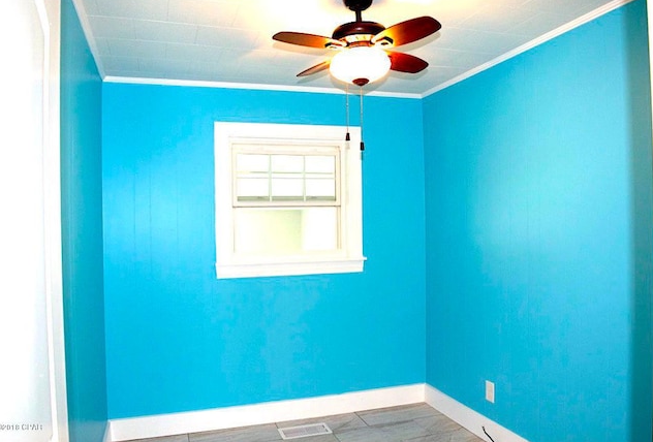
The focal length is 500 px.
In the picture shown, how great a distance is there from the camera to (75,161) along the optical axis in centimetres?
225

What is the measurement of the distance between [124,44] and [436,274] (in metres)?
2.73

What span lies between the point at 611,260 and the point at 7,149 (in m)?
2.54

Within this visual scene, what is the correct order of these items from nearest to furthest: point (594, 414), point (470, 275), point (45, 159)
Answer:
point (45, 159) → point (594, 414) → point (470, 275)

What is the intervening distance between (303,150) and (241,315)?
1.35 metres

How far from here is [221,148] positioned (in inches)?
145

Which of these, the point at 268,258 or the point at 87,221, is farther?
the point at 268,258

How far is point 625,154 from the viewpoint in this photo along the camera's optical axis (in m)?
2.39

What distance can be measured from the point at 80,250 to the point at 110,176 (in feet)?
4.18

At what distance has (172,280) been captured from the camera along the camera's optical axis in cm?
357

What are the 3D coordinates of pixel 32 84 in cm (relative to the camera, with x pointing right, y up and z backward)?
(-64, 30, -109)

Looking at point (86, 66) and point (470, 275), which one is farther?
point (470, 275)

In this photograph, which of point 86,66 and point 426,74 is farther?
point 426,74

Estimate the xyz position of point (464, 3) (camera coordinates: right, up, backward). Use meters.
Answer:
(0.65, 1.02, -2.36)

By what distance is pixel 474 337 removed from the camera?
11.5 feet

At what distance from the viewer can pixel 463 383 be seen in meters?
3.66

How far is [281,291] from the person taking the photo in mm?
3810

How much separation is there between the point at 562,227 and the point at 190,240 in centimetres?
244

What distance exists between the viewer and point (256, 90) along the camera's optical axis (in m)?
3.77

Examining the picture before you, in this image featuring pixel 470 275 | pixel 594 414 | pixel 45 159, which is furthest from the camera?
pixel 470 275

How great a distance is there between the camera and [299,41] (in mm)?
2222

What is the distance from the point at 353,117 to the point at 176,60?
1.46 meters

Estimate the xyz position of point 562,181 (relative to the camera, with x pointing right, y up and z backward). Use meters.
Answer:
(1.30, 0.22, -2.76)
